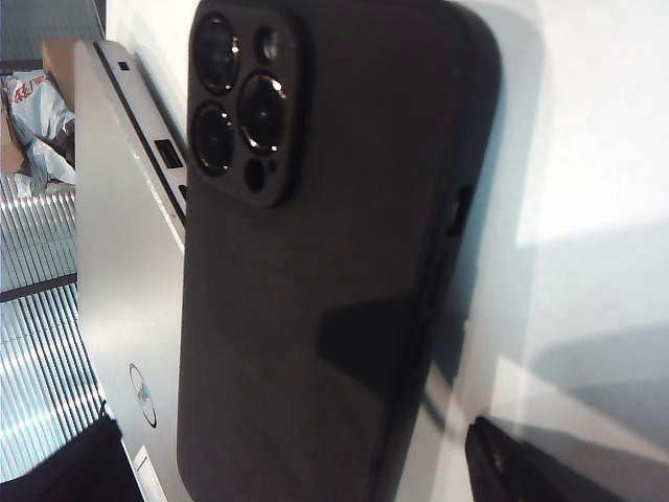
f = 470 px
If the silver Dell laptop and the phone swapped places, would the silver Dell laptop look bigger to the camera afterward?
yes
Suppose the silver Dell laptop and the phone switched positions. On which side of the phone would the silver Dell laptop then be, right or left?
right
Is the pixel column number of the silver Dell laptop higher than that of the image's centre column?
no
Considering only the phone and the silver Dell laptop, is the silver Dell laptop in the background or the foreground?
the background
